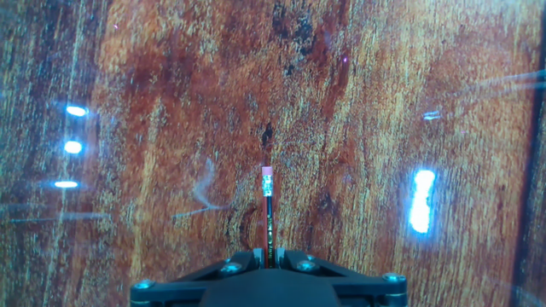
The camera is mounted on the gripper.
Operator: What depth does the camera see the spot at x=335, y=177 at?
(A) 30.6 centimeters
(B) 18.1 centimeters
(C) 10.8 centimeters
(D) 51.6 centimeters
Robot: A
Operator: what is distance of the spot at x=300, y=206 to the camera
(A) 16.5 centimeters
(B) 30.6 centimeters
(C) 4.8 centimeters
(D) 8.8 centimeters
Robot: B
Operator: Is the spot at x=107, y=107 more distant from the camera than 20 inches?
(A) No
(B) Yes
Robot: A
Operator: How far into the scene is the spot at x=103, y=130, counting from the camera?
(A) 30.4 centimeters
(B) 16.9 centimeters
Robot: A
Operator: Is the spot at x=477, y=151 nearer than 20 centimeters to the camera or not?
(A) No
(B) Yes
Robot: A
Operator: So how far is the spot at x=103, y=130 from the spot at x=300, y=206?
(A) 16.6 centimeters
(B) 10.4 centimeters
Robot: A
